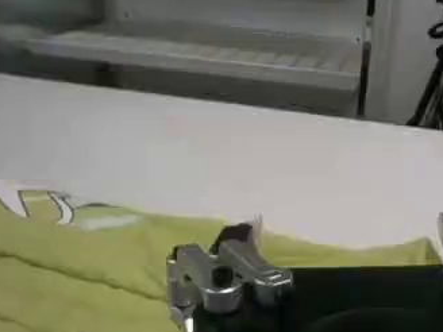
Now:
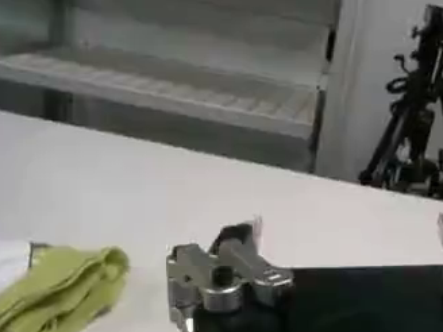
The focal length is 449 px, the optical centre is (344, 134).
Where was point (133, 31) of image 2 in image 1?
out of view
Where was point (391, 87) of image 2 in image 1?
[433, 32]
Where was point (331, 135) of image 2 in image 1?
[375, 87]
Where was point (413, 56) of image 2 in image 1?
out of view
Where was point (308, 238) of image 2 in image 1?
[372, 183]
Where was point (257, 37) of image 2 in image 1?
out of view
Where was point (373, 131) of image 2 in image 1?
[417, 79]
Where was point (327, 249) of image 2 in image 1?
[392, 192]
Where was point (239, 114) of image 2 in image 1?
[284, 71]
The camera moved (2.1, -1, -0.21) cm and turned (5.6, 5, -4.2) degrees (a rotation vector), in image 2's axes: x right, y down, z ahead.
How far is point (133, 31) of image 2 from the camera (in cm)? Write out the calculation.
Same point in image 1: out of view, so can't triangulate
Depth by eye ≈ 144.4 cm
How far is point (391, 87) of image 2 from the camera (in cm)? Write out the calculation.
Same point in image 1: (433, 32)
Lens distortion: small
With the camera's turn undone = (433, 32) rotated by (-5.6, -5, 4.2) degrees = (397, 83)
Parallax in x = 397 - 391 = 6 px, too small to triangulate
Depth by eye ≈ 133.4 cm
